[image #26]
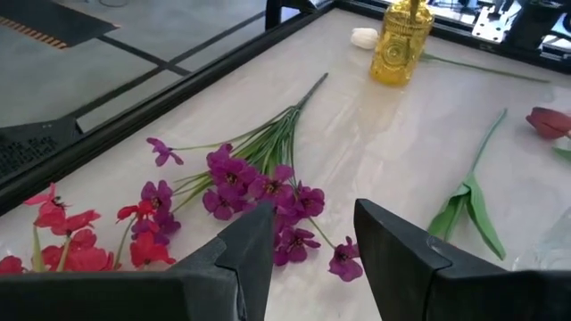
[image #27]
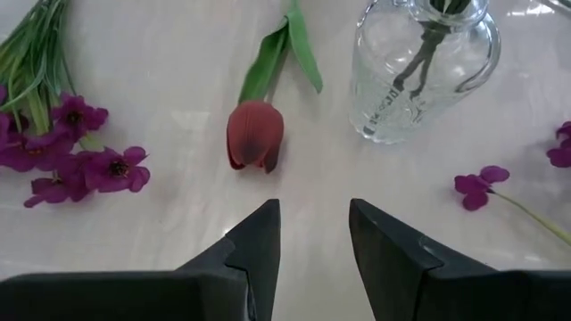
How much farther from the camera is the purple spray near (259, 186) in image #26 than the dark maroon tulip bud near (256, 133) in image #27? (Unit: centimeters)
3.6 centimetres

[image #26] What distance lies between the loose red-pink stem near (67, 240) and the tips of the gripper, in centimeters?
18.5 centimetres

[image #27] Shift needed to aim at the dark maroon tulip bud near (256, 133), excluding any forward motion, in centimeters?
left: 3.1 centimetres; up: 1.0 centimetres

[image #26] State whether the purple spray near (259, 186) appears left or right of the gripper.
left

